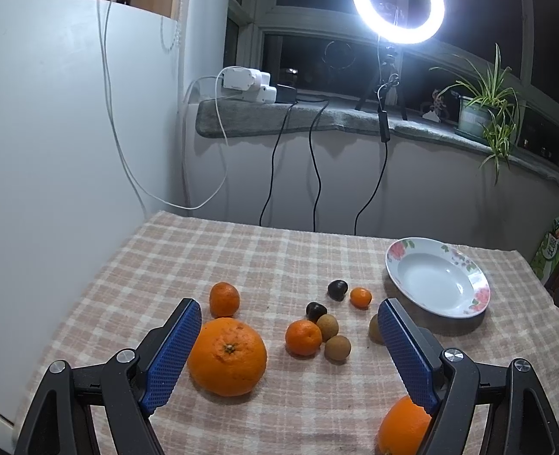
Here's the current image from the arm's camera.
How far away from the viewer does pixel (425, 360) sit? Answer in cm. 6.8 cm
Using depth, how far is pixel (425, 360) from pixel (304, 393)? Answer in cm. 18.5 cm
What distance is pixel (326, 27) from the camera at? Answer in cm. 97.0 cm
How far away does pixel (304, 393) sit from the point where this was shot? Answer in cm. 21.3 cm
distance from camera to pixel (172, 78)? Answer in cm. 46.6 cm
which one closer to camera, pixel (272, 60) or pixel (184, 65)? Pixel (184, 65)
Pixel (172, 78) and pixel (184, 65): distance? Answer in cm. 4.8 cm
